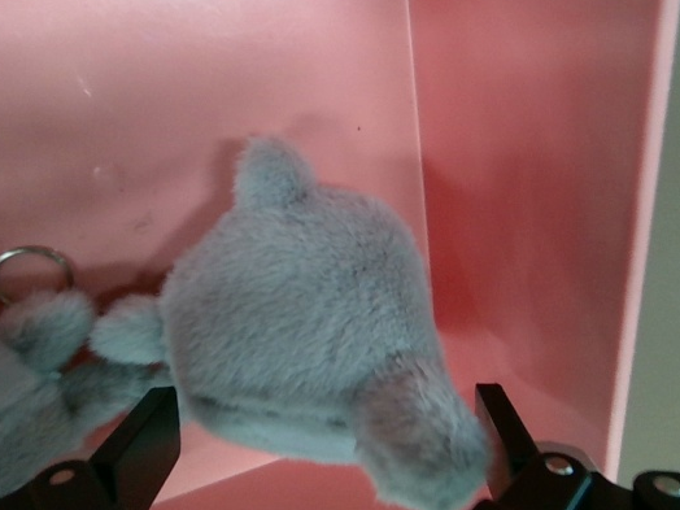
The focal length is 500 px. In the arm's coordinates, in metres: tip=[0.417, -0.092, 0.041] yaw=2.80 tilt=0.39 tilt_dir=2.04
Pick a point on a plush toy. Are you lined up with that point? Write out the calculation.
Plush toy: at (304, 338)
Spot straight below the gripper: (326, 393)
Gap right in the picture: about -0.010 m
Gap up in the picture: about 0.037 m
Picture right, in the arm's axes = (cos(yaw), sin(yaw)) = (cos(2.80), sin(2.80)) = (-0.942, 0.335)
Picture up, in the arm's axes = (-sin(yaw), cos(yaw)) = (-0.335, -0.942)
Move = gap right * picture right + gap up * picture up = -0.010 * (-0.942, 0.335) + 0.037 * (-0.335, -0.942) = (-0.003, -0.038) m
Target = tip + move = (0.417, -0.092) + (-0.003, -0.038) = (0.414, -0.130) m
Length of the move = sqrt((-0.003)^2 + (-0.038)^2) = 0.038 m
Lined up (within 0.02 m)? 0.038 >= 0.02, so no
